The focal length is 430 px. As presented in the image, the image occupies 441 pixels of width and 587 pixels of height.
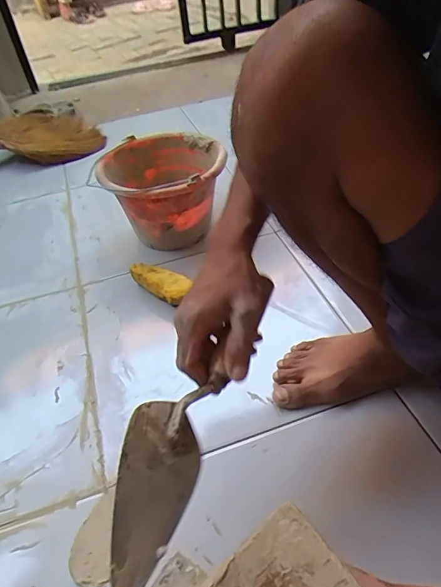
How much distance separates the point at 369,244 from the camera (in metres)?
0.350

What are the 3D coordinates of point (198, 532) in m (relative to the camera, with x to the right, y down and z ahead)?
(-0.024, 0.263, 0.468)

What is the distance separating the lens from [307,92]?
0.258 m

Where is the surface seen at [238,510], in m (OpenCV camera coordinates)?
(0.021, 0.247, 0.485)

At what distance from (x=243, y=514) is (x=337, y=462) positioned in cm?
12.9

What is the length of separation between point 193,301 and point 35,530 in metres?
0.338

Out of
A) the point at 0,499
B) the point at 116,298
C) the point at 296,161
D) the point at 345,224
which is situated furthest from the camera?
the point at 116,298

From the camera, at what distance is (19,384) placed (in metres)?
0.638

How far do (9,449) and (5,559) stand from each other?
13.5 centimetres

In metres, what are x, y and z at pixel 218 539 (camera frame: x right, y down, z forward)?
(-0.002, 0.267, 0.464)

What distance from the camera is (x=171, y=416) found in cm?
39.2

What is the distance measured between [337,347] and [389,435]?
12.8 cm

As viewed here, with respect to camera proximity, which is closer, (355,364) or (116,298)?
(355,364)

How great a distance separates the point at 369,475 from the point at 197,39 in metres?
1.901

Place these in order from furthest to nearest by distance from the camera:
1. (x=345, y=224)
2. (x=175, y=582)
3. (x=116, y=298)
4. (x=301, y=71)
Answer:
(x=116, y=298) → (x=175, y=582) → (x=345, y=224) → (x=301, y=71)

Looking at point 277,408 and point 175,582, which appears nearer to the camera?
point 175,582

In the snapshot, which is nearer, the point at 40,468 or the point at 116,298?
the point at 40,468

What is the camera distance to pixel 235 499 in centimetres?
49.4

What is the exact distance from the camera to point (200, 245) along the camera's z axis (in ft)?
2.712

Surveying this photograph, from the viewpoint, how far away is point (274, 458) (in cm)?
52.5

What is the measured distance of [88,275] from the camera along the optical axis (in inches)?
31.14

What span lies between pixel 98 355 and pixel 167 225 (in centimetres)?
26.1

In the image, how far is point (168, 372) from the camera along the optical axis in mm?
627
